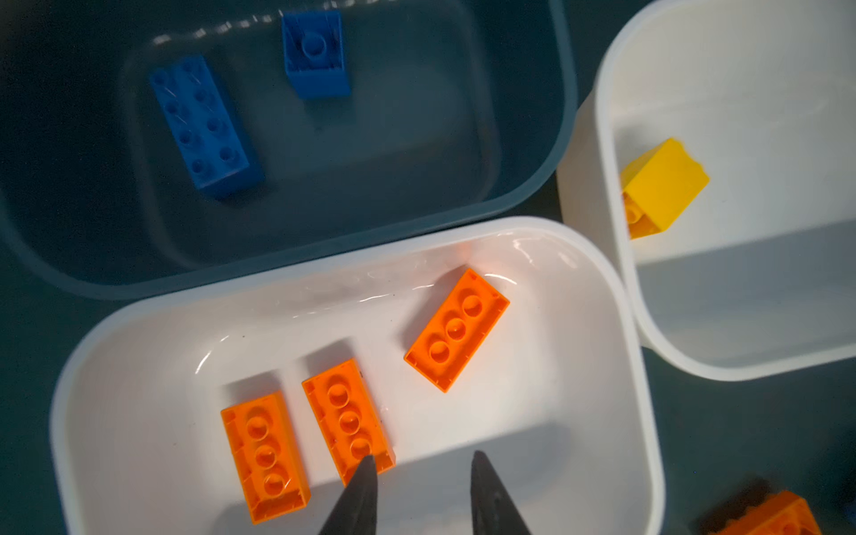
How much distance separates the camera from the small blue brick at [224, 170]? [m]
0.164 m
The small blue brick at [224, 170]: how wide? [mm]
33 mm
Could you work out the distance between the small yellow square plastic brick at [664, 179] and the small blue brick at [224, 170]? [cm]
24.4 cm
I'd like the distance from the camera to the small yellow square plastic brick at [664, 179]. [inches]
6.6 in
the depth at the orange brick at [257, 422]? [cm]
17.6 cm
